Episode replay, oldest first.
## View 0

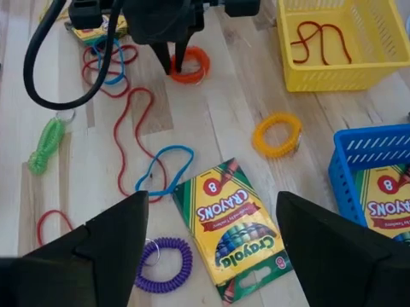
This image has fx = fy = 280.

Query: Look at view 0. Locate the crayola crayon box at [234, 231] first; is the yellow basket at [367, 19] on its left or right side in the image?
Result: Right.
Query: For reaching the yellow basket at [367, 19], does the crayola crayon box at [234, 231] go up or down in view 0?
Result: Up.
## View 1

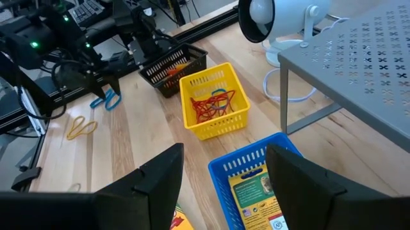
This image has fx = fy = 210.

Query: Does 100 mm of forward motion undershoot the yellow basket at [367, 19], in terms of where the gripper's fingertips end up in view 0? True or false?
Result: True.
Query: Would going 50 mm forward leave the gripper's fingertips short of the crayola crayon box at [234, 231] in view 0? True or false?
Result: True.
